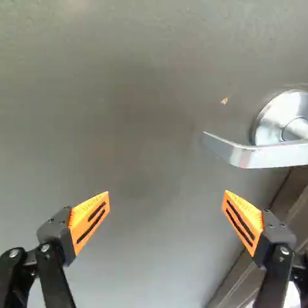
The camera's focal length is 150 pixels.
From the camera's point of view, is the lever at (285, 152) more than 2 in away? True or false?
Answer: true
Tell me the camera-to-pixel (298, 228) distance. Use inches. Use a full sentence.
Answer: From the lens, pixel (298, 228) is about 9.7 in away.
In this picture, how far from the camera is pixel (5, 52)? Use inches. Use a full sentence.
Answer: Along the camera's viewing axis, pixel (5, 52) is 5.2 in out.
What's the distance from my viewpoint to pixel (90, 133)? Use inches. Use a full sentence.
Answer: The camera is separated from pixel (90, 133) by 6.9 in.
